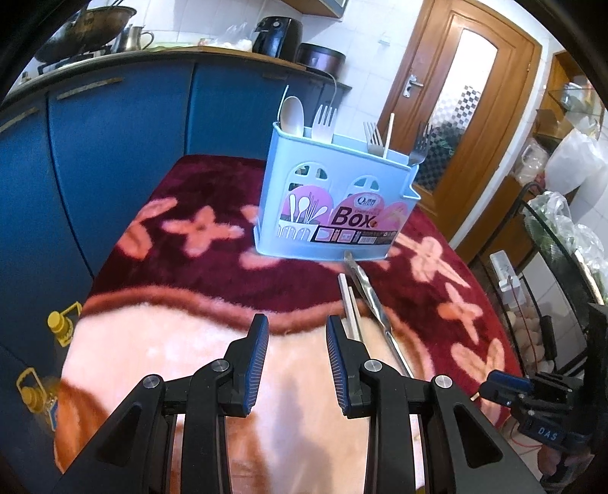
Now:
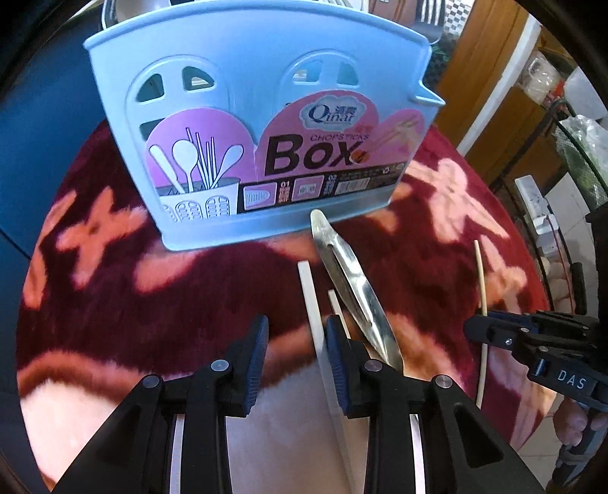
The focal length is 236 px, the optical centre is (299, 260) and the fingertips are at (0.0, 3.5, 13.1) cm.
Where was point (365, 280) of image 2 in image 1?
[371, 288]
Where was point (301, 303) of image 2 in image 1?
[338, 292]
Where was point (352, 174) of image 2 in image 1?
[368, 233]
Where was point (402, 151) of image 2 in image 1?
[394, 225]
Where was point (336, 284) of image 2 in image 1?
[357, 286]
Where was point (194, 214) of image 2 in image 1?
[290, 234]
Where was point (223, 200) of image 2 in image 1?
[307, 231]
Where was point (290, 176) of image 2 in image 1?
[341, 227]
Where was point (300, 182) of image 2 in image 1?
[344, 231]
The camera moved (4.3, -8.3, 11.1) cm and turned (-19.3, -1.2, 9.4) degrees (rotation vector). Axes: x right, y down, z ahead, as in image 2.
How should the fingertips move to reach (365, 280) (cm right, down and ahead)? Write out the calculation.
Match in image 1: (371, 288)
Lens distortion: small
With the camera's turn undone = (371, 288) rotated by (19.3, 1.2, -9.4) degrees = (375, 195)
Parallax in y = 195 - 280 = -85 px
Pixels from centre = 195 - 260 = -65 px
Depth = (focal length · move down - pixels from centre · move ahead) / parallax = (236 · (-8.3) - (-65) · 11.1) / (-85) = (-1958.8 - (-721.5)) / (-85) = -1237.3 / (-85) = 14.6 cm
Right of the camera = (x - centre x) · depth / focal length = (365 - 299) · 14.6 / 236 = 4.1 cm
Down from the camera = (y - centre y) · depth / focal length = (280 - 260) · 14.6 / 236 = 1.2 cm
Offset = (right, down, depth) - fingertips = (4.1, 1.2, 14.6) - (0.0, 3.5, 13.1) = (4.1, -2.3, 1.5) cm
Between the fingers? no
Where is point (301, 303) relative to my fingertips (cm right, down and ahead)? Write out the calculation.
Match in image 1: (338, 292)
Lens distortion: small
With the camera's turn undone = (338, 292) rotated by (19.3, 1.2, -9.4) degrees = (342, 205)
Parallax in y = 205 - 303 = -98 px
Pixels from centre = 205 - 260 = -55 px
Depth = (focal length · move down - pixels from centre · move ahead) / parallax = (236 · (-8.3) - (-55) · 11.1) / (-98) = (-1958.8 - (-610.5)) / (-98) = -1348.3 / (-98) = 13.8 cm
Right of the camera = (x - centre x) · depth / focal length = (301 - 299) · 13.8 / 236 = 0.1 cm
Down from the camera = (y - centre y) · depth / focal length = (303 - 260) · 13.8 / 236 = 2.5 cm
Offset = (right, down, depth) - fingertips = (0.1, 2.5, 13.8) - (0.0, 3.5, 13.1) = (0.1, -1.0, 0.7) cm
Between the fingers? maybe
